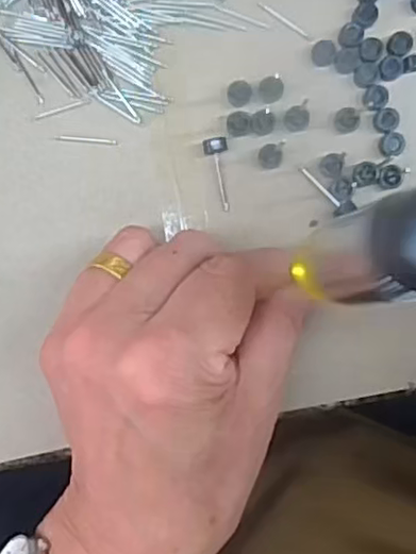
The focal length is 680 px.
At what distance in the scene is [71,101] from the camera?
0.26m

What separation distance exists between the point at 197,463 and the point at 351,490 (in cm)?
10.5

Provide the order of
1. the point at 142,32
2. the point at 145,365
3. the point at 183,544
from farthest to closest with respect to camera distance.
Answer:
the point at 142,32
the point at 183,544
the point at 145,365

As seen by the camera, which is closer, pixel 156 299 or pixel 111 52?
pixel 156 299

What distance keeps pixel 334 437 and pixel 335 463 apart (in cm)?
1.5

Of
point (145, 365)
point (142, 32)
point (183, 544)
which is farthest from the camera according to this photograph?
point (142, 32)

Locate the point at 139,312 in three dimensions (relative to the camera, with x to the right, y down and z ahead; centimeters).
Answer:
(-2.1, 1.1, 20.4)

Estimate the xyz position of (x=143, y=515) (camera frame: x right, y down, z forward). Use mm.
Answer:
(-20, 74, 211)

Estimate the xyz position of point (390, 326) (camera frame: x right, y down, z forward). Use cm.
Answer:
(6.9, 1.9, 26.2)

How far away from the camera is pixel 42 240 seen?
25.8 centimetres

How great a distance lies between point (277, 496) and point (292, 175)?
0.13 m

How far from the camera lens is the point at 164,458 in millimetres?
198

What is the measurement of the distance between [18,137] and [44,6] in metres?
0.05

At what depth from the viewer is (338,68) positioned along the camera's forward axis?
25.7cm

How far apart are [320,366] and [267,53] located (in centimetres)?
12.1

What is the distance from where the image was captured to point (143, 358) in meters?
0.19

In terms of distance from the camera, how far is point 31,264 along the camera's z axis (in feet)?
0.85

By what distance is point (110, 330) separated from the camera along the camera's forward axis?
0.657 ft

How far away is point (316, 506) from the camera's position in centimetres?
27.6

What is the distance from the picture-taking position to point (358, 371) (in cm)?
26.3

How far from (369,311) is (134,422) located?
11.0 centimetres

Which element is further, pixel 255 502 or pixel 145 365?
pixel 255 502

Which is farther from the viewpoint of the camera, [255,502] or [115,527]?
[255,502]
